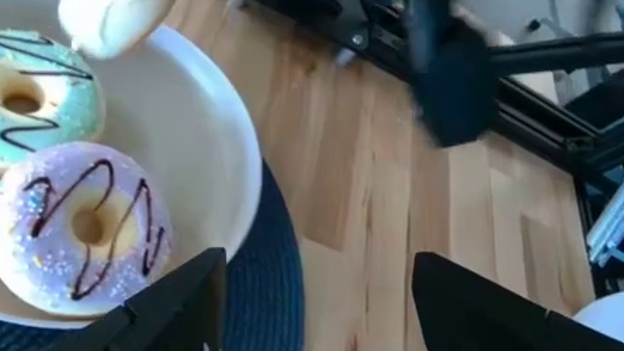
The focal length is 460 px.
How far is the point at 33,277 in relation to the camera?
0.601 feet

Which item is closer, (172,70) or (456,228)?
(172,70)

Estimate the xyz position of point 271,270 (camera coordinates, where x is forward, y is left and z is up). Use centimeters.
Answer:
(28.9, 2.6, -6.1)

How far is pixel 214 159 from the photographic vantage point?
29.2cm

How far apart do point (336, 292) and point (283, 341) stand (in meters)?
0.06

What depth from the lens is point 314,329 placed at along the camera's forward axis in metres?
0.29

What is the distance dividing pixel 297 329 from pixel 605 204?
16.28 inches

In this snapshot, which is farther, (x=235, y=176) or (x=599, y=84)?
(x=599, y=84)

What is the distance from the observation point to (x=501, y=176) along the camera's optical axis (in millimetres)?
475

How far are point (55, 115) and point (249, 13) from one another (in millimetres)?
221

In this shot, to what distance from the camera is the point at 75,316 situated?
201mm

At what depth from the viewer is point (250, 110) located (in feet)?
1.15

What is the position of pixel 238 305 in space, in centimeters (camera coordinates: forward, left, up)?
(26.7, 4.4, -7.8)

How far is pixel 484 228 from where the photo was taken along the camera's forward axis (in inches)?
16.60

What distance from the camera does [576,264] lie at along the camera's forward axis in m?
0.47

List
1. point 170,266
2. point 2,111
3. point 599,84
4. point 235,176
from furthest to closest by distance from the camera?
point 599,84, point 235,176, point 170,266, point 2,111

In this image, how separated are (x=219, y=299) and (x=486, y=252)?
0.36 meters

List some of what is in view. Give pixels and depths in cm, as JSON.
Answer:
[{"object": "pink iced donut", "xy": [78, 225], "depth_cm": 20.5}, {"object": "pale green iced donut", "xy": [11, 96], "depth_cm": 22.8}]
